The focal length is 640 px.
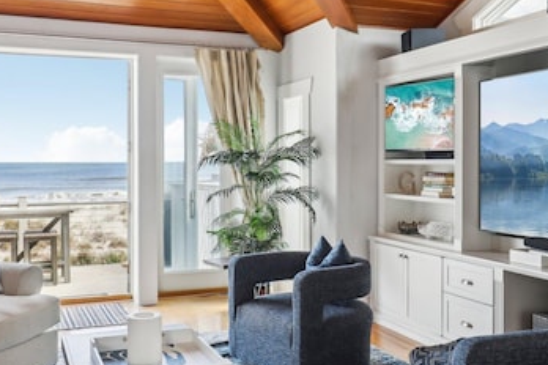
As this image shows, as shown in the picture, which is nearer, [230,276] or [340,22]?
[230,276]

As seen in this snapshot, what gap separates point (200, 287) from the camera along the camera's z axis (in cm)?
621

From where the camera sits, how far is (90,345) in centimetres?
296

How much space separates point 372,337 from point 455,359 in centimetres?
266

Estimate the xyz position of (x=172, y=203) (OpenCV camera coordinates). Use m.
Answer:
(-0.97, 0.20, 6.06)

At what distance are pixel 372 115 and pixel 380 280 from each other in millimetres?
1331

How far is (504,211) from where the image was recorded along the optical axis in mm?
4171

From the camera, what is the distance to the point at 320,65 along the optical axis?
531cm

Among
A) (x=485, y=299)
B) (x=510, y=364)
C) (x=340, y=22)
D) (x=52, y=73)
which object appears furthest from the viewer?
(x=52, y=73)

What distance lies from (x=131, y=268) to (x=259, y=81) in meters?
2.12

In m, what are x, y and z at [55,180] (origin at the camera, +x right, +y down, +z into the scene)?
(-4.52, -0.05, 13.05)

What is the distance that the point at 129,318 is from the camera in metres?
2.58

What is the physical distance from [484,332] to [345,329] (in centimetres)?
96

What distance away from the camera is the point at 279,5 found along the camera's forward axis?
211 inches

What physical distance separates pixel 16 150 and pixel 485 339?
11817mm

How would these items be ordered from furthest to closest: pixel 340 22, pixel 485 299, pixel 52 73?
pixel 52 73 → pixel 340 22 → pixel 485 299

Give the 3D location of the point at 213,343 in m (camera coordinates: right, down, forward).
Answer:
(-0.42, 1.11, 4.44)

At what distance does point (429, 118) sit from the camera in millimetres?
4721

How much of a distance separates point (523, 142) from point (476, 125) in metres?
0.46

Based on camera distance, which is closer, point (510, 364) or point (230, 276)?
point (510, 364)

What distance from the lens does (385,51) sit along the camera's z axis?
205 inches

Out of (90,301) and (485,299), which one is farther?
(90,301)

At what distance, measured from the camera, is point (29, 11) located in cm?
519
